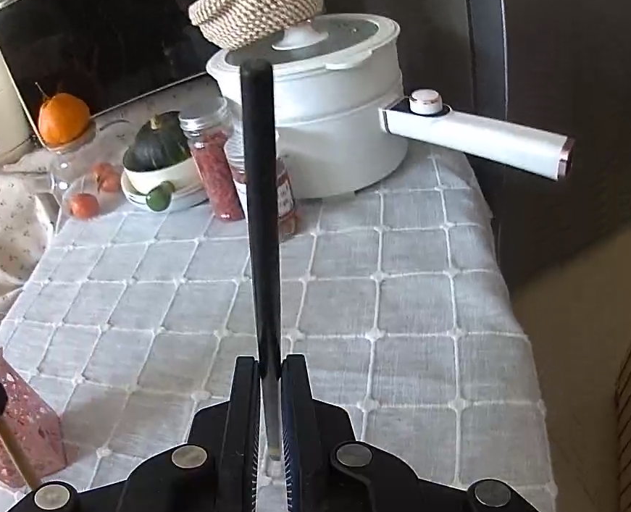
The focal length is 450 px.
Q1. For this image, is the camera closer to the spot at (601, 475) or not, when compared with the spot at (218, 350)?
A1. No.

Q2. What is the distance between the camera and the spot at (305, 59)? No need to be exact.
A2. The spot at (305, 59) sits about 42 cm away.

Q3. what is distance of the spot at (293, 12) to the camera
No need to be exact.
A3. About 44 cm.

Q4. Farther one, the spot at (293, 26) or the spot at (619, 229)?
A4. The spot at (619, 229) is more distant.

Q5. Give me the range from the camera to the spot at (377, 53). No need to be exact.
A5. About 43 cm.

Q6. Measure the spot at (601, 475) to the spot at (293, 12), straight line. No need to be exact.
A6. Around 71 cm, point to point.

